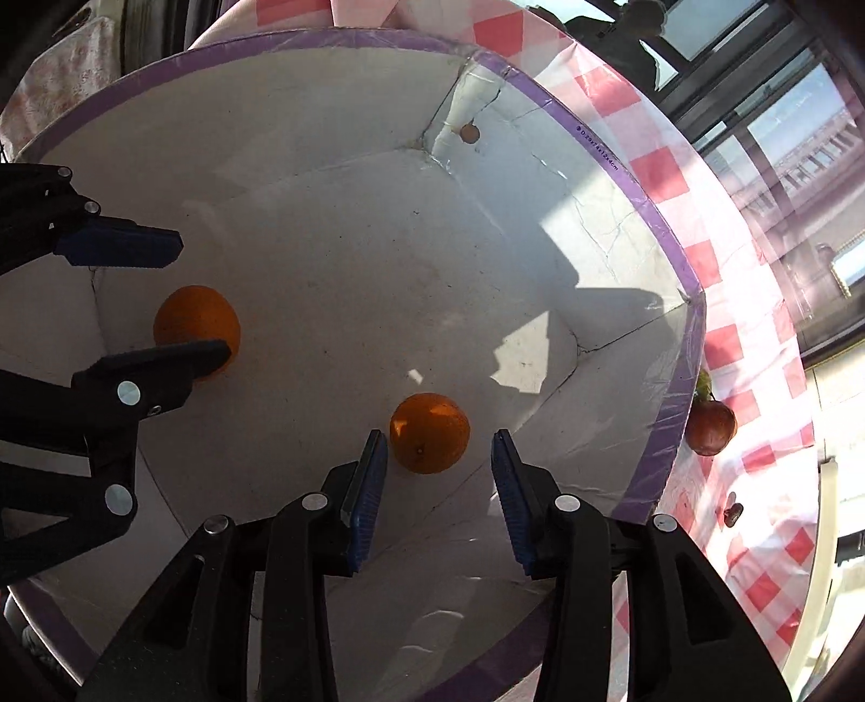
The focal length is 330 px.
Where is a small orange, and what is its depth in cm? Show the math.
Position in the image: (431, 430)
Edges: (427, 393), (432, 473)
Size in pixels = sqrt((432 - 427)^2 + (473 - 393)^2) = 80 px
Real size: about 3.8 cm
Distance from the camera = focal length * real size / size in pixels = 330 * 3.8 / 80 = 15.7 cm
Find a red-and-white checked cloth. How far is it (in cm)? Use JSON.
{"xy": [686, 196], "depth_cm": 25.4}
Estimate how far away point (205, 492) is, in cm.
12.7
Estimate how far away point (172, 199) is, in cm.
14.3
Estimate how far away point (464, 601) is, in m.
0.086
